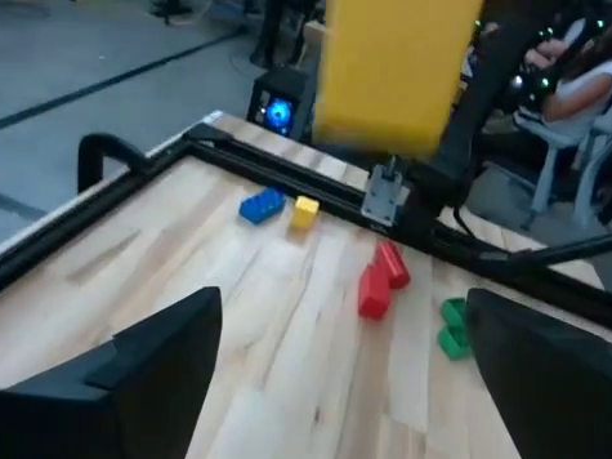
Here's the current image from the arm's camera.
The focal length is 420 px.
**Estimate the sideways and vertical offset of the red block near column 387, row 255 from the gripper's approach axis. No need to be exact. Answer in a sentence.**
The sideways and vertical offset from the gripper's axis to the red block near column 387, row 255 is 9 cm to the right and 16 cm down.

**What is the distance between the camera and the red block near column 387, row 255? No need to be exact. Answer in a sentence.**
The red block near column 387, row 255 lies at roughly 55 cm from the camera.

